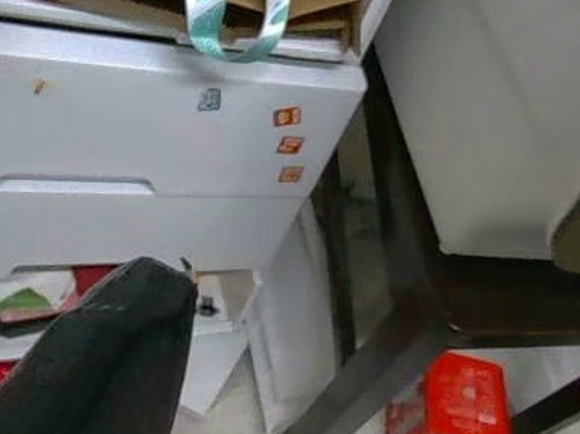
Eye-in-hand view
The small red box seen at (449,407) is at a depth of 70.3 cm.
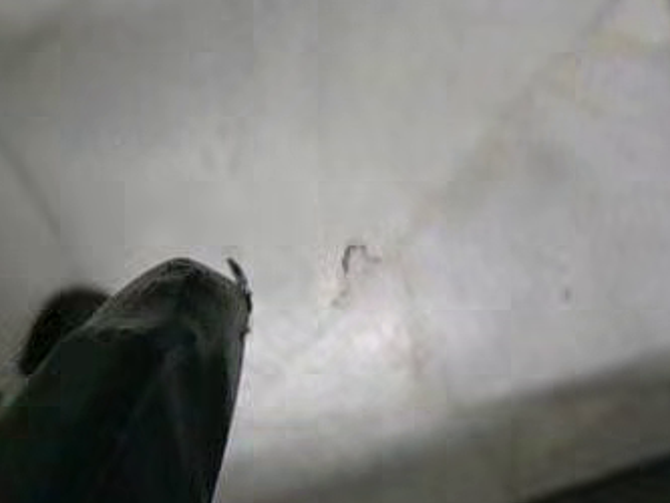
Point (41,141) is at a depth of 59.3 cm.
